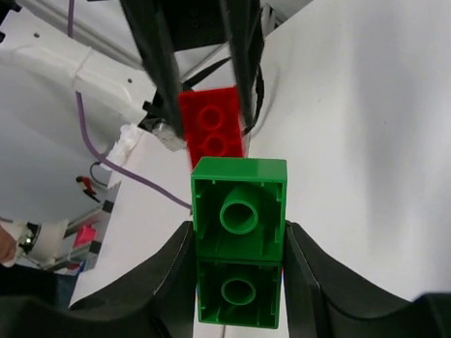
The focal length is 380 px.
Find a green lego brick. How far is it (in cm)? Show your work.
Pixel: (239, 193)
Opposite edges: (235, 259), (240, 158)
Size in the image = √((240 - 235)² + (259 - 158)²) = 101 px
Physical size ≈ 3.5 cm
Distance from the camera = focal length · physical size / size in the image = 380 · 3.5 / 101 = 13.2 cm
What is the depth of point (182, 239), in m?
0.120
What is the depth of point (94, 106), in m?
1.209
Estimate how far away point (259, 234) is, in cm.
13.7
